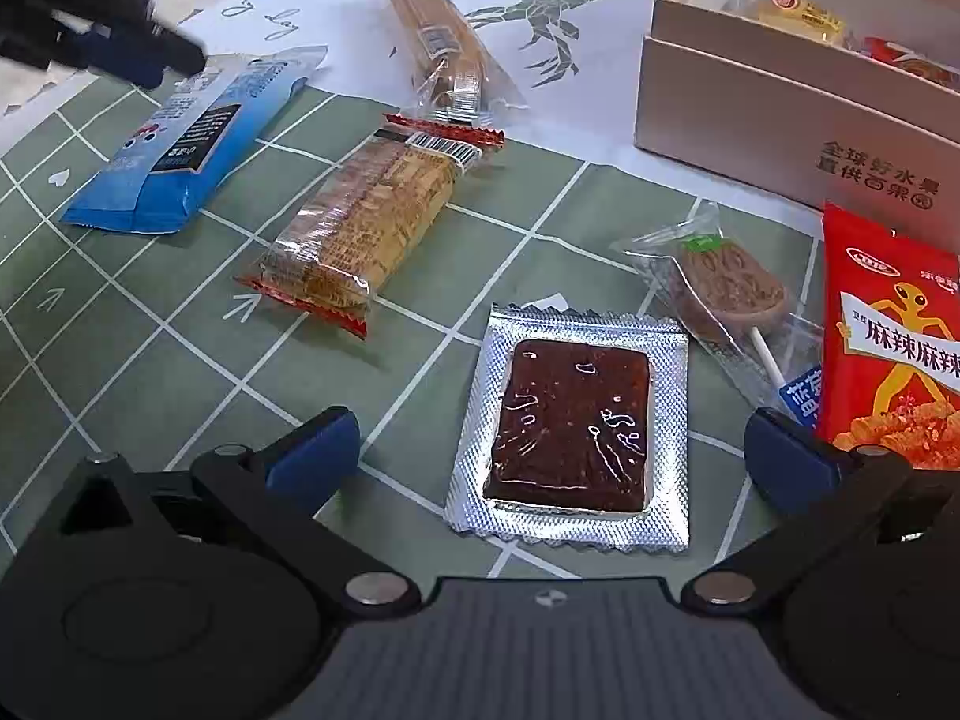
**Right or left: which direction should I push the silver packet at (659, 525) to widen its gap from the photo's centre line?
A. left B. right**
B

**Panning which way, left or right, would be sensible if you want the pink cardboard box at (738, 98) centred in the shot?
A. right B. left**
A

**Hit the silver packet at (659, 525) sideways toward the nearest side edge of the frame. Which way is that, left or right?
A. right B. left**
A

